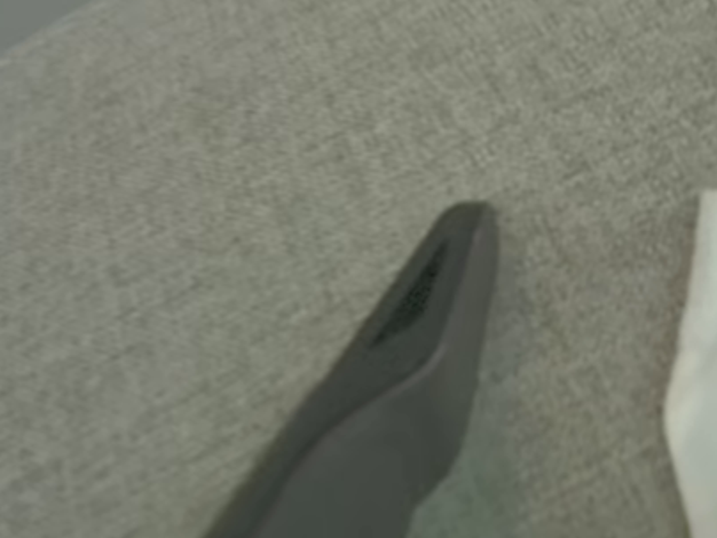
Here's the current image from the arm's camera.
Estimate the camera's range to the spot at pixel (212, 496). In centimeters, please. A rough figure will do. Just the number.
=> 11
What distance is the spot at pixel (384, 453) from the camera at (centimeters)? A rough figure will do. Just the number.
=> 8
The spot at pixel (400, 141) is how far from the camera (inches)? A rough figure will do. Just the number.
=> 5
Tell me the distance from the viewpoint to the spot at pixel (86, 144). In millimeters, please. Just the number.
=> 138
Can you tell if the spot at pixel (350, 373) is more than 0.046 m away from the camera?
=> yes
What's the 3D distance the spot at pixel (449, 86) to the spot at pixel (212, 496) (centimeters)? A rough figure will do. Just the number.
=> 6
